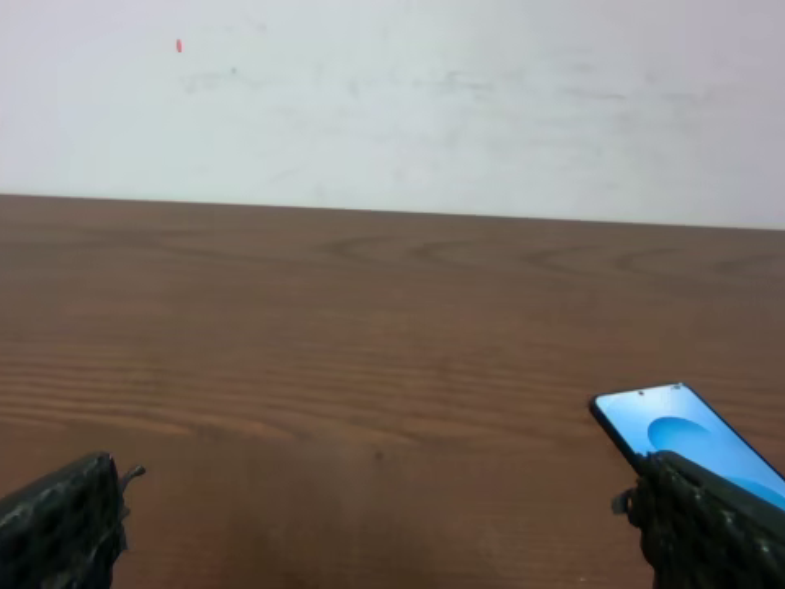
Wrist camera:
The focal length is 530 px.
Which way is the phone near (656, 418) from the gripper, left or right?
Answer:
right
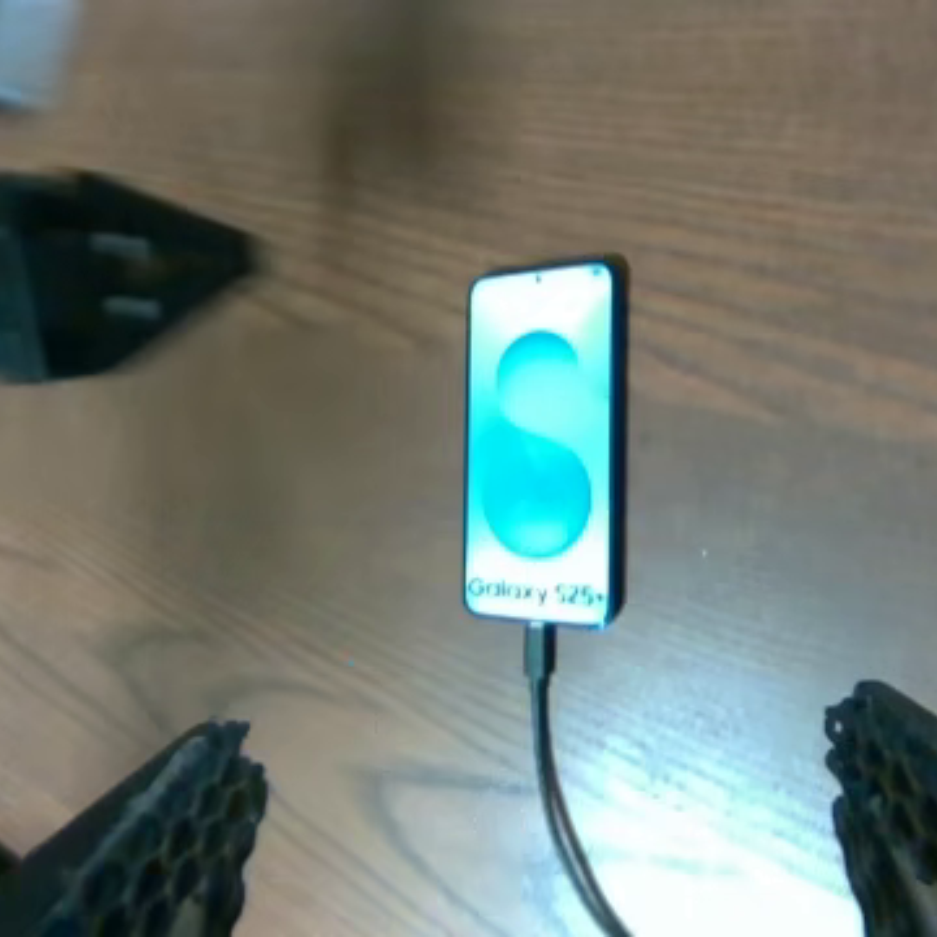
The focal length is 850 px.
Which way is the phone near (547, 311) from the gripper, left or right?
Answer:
right
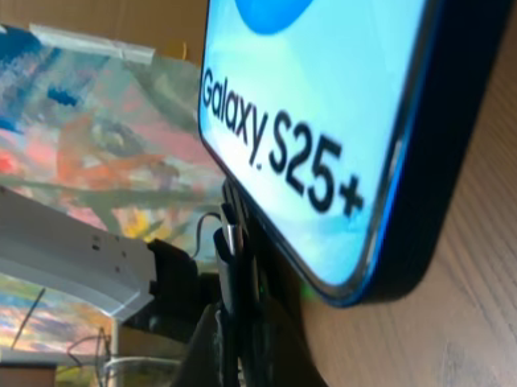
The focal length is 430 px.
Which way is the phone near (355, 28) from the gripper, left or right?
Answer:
right
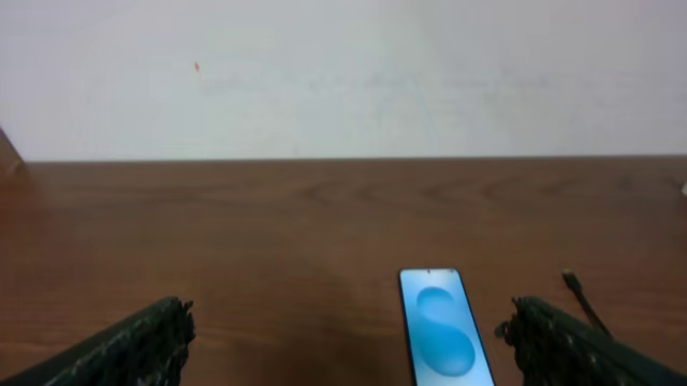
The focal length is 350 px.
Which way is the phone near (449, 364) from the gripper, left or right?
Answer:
right
